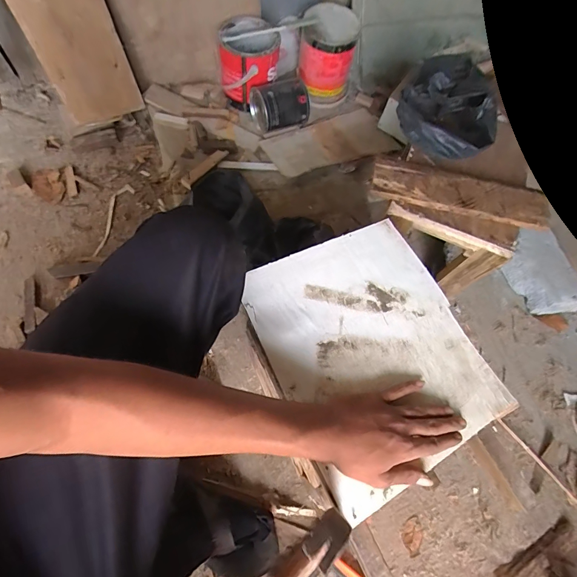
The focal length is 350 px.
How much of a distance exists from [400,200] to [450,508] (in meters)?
0.549

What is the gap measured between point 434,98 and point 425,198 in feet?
0.746

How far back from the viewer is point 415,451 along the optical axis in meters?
0.379

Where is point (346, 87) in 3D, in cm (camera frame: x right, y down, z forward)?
(17.1, -58.9, 103.0)

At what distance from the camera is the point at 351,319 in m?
0.465

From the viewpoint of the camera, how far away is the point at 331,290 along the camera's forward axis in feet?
1.565

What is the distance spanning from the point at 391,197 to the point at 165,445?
51.6 cm

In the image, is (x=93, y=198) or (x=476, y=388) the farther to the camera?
(x=93, y=198)

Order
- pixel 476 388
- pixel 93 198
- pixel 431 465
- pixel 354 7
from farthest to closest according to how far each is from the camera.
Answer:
pixel 354 7, pixel 93 198, pixel 476 388, pixel 431 465

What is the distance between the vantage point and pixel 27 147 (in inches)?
36.80

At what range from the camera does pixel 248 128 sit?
96.0 cm

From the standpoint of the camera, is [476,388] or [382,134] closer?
[476,388]

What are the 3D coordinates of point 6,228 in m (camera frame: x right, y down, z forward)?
(-0.647, -0.137, 0.807)

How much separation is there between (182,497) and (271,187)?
0.675 metres

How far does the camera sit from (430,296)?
1.618 feet

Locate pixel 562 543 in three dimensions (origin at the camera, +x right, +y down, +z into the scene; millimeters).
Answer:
(471, 438, 604)

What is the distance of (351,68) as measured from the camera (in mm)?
1010

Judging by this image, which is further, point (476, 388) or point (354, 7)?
point (354, 7)

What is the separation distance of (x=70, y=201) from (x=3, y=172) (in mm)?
192

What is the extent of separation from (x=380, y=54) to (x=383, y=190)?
0.665m

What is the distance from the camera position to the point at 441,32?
1.030 metres

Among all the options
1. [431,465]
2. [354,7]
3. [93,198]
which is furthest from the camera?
[354,7]

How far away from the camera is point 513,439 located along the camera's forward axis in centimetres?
67.5
